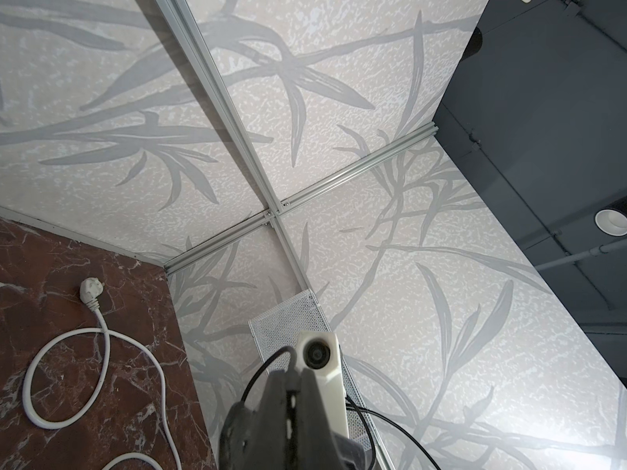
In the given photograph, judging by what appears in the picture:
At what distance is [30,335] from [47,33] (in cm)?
36.6

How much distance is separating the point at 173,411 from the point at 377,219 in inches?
27.73

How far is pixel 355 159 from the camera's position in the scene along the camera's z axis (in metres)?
0.848

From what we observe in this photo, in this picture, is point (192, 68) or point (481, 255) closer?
point (192, 68)

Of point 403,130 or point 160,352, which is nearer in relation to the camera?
point 160,352

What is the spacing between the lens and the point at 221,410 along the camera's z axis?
0.713m

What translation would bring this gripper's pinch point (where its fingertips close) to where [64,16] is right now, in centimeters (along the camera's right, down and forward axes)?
(-26.4, -27.3, 16.9)

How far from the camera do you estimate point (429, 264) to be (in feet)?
2.582

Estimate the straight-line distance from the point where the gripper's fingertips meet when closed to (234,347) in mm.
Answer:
746

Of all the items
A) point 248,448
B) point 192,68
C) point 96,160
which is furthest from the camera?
point 96,160

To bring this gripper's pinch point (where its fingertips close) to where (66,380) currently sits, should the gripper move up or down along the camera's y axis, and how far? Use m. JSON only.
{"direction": "down", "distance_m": 0.153}

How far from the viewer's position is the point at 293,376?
0.088 meters

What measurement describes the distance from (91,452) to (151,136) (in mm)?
465

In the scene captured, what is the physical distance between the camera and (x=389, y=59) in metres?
0.568

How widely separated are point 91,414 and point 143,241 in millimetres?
395

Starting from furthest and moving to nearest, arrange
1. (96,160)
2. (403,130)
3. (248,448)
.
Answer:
1. (403,130)
2. (96,160)
3. (248,448)

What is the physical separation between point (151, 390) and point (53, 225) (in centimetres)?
35.4

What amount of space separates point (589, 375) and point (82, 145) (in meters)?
1.154

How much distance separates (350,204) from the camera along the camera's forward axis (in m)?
0.858

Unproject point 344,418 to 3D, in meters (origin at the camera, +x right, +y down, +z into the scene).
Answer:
(0.020, 0.117, 0.182)

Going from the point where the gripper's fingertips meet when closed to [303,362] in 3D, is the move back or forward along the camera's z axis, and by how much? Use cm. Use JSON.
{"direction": "forward", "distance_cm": 10.5}

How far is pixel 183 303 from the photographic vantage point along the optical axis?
80.2 centimetres

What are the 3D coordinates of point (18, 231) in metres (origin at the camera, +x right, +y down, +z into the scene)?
(-0.473, -0.005, 0.383)

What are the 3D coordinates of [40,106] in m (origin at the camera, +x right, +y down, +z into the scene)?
(-0.362, -0.160, 0.318)

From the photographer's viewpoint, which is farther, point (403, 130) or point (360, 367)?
point (403, 130)

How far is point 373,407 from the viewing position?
27.30 inches

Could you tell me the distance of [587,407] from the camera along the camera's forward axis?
66.7 cm
